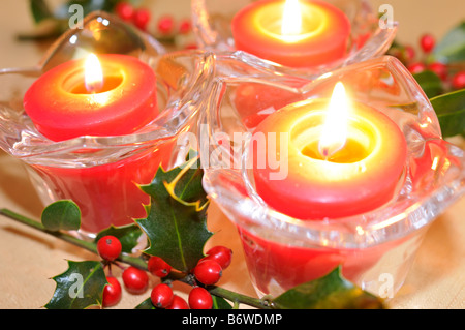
Query: the green holly leaf near (177, 216) broader than 9 mm
(Y/N)
Result: Y
Query: How wide is the candle flame near (335, 123), for grasping purposes in millimeters?
Result: 7
Query: Longest visible extent of the candle flame near (335, 123) in millimeters?
Result: 24
Query: Checking: how far is the berry cluster near (161, 271) from my camera right now in millimeters?
Result: 320
